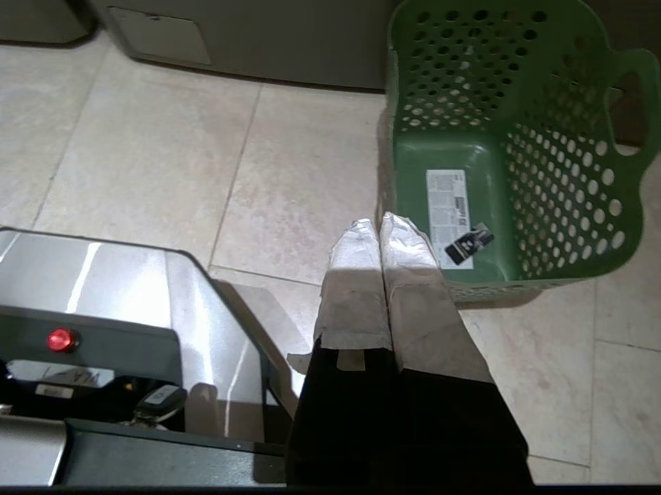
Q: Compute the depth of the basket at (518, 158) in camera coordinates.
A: 76.5 centimetres
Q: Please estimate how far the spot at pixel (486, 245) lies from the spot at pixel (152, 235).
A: 60.2 centimetres
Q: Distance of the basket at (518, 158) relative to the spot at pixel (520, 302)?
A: 25.1 centimetres
